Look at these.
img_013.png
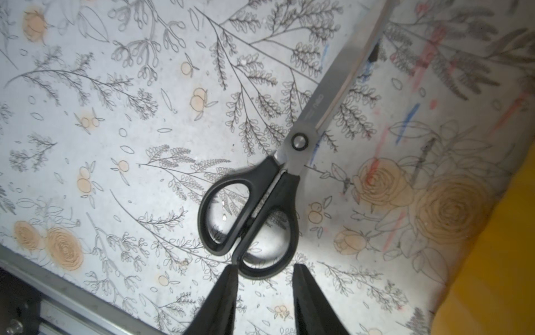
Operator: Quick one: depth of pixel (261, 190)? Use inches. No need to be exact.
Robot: 5 inches
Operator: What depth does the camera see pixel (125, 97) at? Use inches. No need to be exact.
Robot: 5 inches
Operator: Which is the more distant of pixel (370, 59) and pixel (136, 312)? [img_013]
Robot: pixel (136, 312)
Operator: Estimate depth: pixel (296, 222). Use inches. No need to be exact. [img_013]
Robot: 5 inches
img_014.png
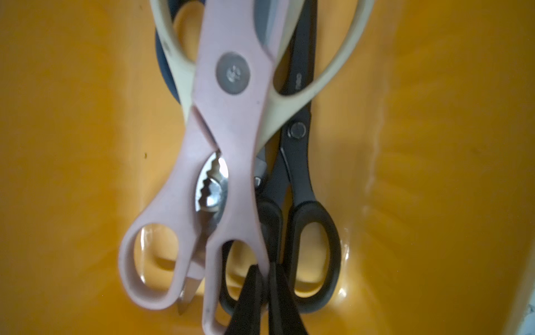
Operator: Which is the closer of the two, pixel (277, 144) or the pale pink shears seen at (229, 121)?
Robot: the pale pink shears seen at (229, 121)
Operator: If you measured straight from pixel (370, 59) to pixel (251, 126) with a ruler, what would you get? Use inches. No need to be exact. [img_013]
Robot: 3 inches
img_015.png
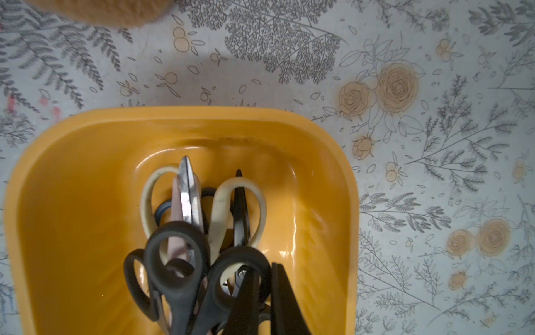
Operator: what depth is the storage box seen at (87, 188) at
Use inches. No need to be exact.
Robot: 4 inches
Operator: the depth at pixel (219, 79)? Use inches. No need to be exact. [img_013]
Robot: 4 inches
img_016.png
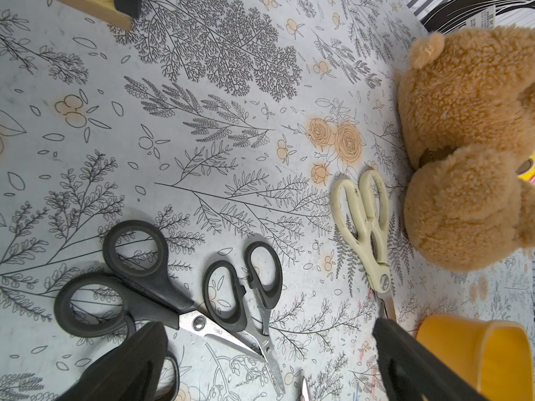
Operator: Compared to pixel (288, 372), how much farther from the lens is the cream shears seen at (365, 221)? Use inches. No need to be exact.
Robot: 2 inches
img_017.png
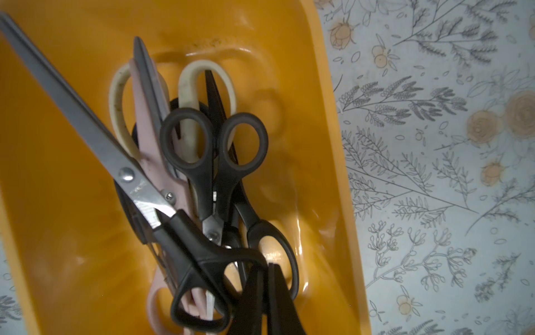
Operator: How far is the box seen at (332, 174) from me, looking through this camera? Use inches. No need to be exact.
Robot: 4 inches
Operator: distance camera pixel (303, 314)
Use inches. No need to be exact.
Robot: 6 inches
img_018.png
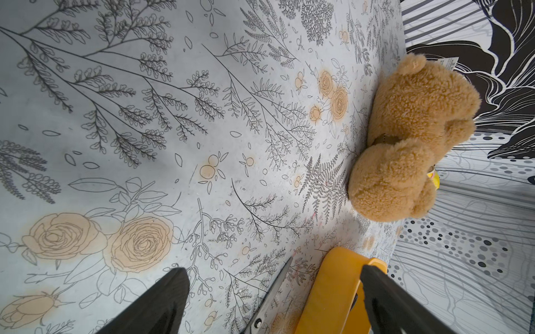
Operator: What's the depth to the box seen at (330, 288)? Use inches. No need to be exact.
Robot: 11 inches
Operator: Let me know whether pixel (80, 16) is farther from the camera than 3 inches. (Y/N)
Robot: Y
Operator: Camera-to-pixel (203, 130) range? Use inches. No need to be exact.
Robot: 6 inches
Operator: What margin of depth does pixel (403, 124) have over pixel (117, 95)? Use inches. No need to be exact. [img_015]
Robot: 1 inch
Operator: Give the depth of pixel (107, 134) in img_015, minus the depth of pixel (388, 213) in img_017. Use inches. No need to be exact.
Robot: -3 inches
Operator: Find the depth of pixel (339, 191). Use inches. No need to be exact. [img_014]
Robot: 4 inches
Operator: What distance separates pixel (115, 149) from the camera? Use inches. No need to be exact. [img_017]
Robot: 3 inches
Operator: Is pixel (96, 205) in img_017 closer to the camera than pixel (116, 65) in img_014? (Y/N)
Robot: N
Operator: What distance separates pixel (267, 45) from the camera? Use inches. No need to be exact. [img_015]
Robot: 6 inches
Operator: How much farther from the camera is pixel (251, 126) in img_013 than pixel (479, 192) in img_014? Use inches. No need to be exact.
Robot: 2 inches
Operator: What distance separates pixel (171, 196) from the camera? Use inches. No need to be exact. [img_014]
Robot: 3 inches
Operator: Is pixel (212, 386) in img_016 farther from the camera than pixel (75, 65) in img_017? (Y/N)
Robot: Y
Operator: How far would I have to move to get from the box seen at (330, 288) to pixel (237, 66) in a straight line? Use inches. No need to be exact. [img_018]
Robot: 12 inches
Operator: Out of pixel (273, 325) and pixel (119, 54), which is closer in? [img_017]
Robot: pixel (273, 325)
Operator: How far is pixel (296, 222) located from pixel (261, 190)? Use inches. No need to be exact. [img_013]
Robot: 1 inch
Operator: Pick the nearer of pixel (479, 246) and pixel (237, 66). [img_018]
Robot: pixel (237, 66)
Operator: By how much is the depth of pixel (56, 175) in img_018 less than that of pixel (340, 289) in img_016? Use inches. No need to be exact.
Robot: 5 inches
